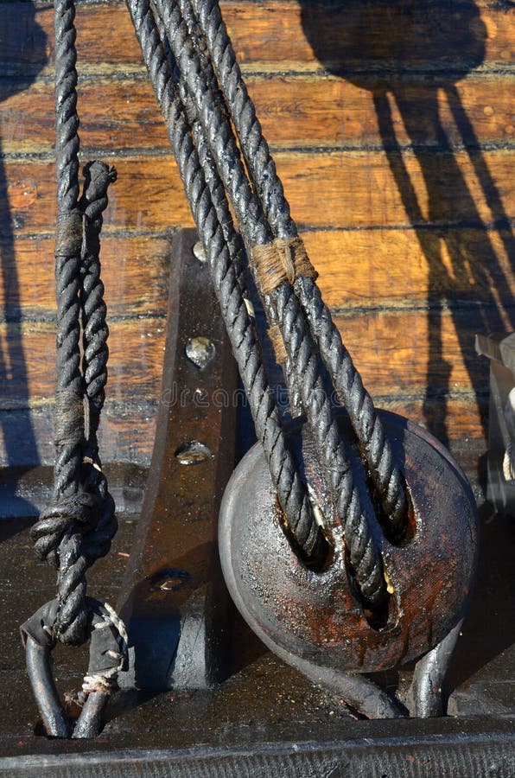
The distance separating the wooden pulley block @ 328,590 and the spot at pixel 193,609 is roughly 0.146 m.
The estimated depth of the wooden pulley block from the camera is 0.865 m.
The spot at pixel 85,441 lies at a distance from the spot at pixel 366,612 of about 0.242 m.
